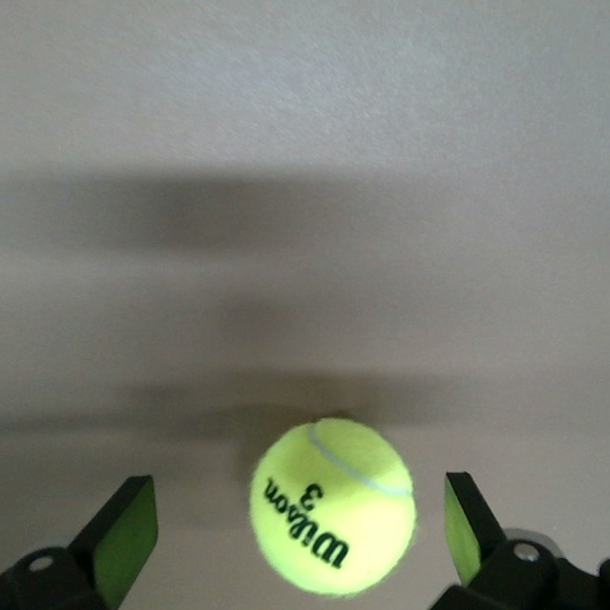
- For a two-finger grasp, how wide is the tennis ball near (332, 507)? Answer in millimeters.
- 66 mm
